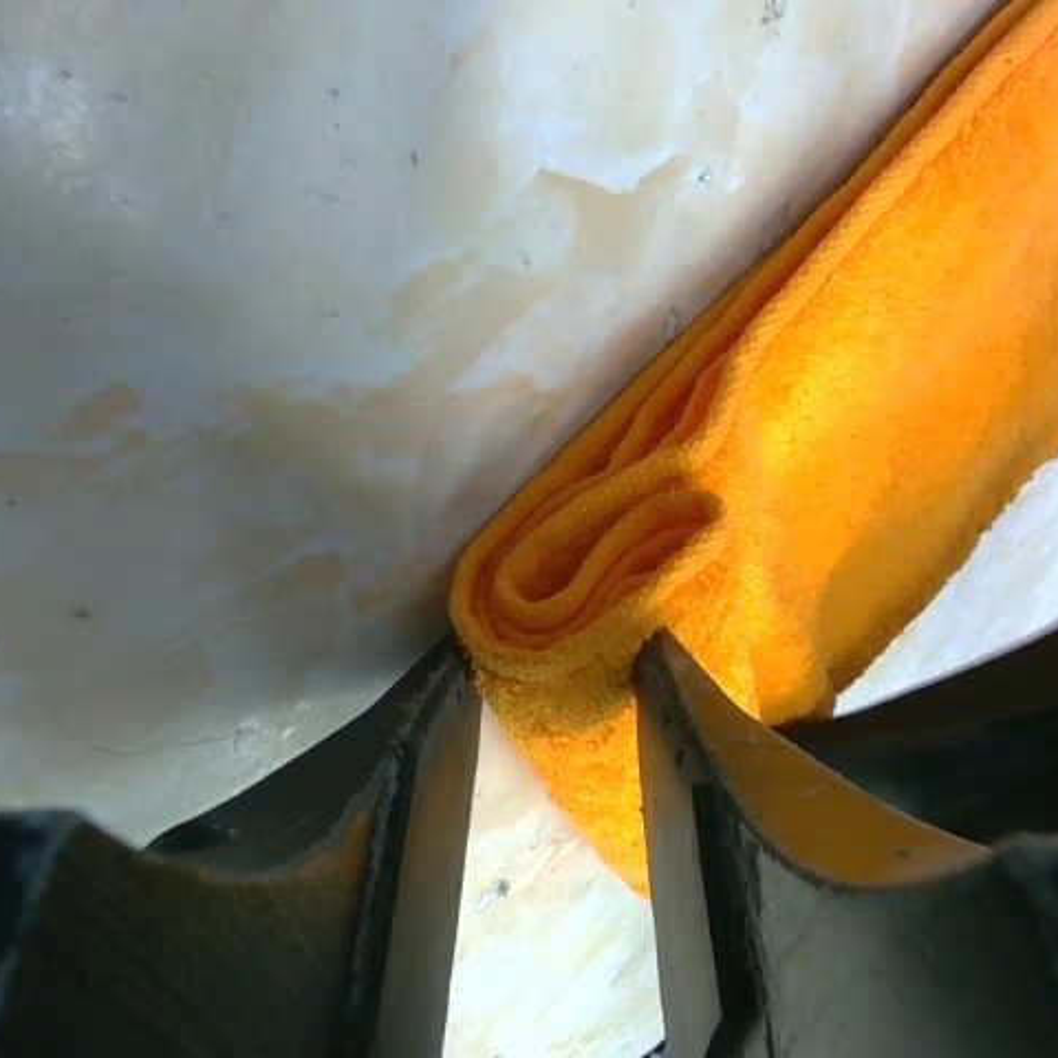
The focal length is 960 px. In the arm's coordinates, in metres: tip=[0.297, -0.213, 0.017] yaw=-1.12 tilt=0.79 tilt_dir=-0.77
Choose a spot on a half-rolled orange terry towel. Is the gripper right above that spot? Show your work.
Half-rolled orange terry towel: pixel (757, 516)
Where the gripper would land: (549, 652)
Error right in the image ≈ 0.046 m
Error up in the image ≈ 0.006 m
Image right, in the arm's axes = (cos(yaw), sin(yaw)) = (cos(-1.12), sin(-1.12)) = (0.436, -0.900)
Image up, in the arm's axes = (-sin(yaw), cos(yaw)) = (0.900, 0.436)
Move = error right * image right + error up * image up = 0.046 * (0.436, -0.900) + 0.006 * (0.900, 0.436) = (0.025, -0.039) m
Target = tip + move = (0.297, -0.213) + (0.025, -0.039) = (0.322, -0.252) m
Length of the move = sqrt(0.025^2 + (-0.039)^2) = 0.046 m
Lined up (within 0.02 m)? 0.046 >= 0.02, so no
